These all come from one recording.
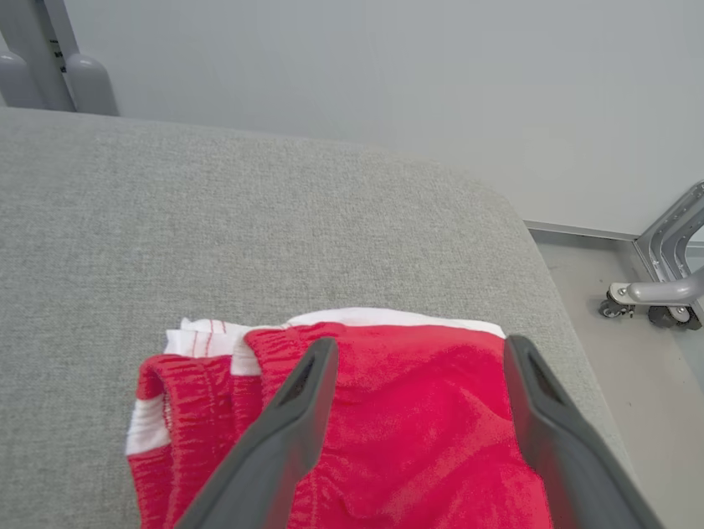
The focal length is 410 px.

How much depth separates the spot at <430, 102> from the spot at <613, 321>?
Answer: Roughly 14.4 centimeters.
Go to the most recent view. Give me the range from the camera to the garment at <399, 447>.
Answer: The depth is 14.5 centimeters.
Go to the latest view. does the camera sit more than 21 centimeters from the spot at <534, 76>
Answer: yep
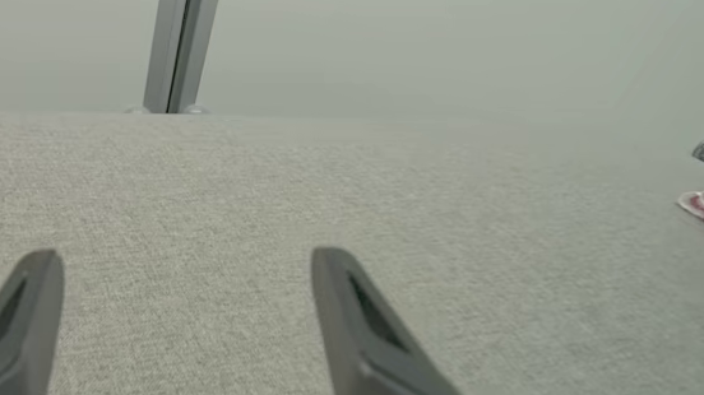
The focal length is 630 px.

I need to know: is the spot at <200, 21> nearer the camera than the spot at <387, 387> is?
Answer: nope
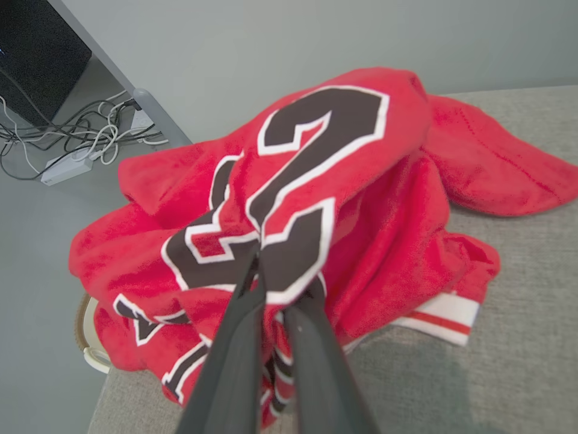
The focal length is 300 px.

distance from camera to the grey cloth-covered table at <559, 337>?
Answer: About 11.8 centimeters from the camera.
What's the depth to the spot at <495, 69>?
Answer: 37.4 centimeters or so.
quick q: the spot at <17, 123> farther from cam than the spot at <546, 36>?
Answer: yep
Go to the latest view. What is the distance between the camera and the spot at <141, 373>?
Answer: Roughly 16.7 centimeters.
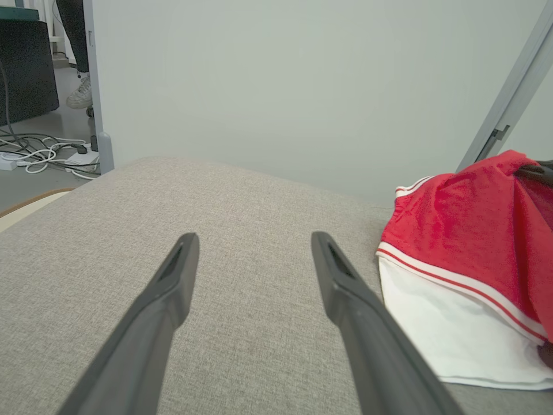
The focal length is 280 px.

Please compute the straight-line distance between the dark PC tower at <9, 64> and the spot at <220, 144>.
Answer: Roughly 117.8 centimeters in a straight line.
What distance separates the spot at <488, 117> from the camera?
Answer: The depth is 61.7 centimeters.
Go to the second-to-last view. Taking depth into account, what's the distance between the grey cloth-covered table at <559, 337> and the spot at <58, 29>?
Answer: Best guess: 160.1 centimeters.
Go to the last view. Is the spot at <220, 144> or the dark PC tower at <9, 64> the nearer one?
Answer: The spot at <220, 144>, it seems.
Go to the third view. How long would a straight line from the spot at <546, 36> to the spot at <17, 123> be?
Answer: Around 148.3 centimeters, point to point.
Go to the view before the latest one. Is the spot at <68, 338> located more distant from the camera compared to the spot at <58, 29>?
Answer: nope
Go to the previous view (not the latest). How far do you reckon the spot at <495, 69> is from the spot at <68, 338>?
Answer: It comes to 92.2 centimeters.
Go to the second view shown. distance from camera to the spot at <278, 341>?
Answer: Close to 20.6 centimeters.
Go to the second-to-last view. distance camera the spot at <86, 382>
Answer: It's roughly 57.6 centimeters from the lens.
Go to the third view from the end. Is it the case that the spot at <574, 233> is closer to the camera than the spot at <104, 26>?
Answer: yep
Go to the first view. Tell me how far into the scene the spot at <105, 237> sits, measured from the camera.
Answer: About 21.5 centimeters from the camera.
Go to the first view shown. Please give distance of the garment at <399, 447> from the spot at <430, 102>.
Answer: Looks like 48.2 centimeters.
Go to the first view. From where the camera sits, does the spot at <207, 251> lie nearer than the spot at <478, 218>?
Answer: yep
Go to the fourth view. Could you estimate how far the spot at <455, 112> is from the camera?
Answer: Somewhere near 62.2 centimeters.
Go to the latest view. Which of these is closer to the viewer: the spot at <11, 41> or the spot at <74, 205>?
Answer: Should be the spot at <74, 205>.
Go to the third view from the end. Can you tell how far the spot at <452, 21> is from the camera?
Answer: 79.1 centimeters from the camera.
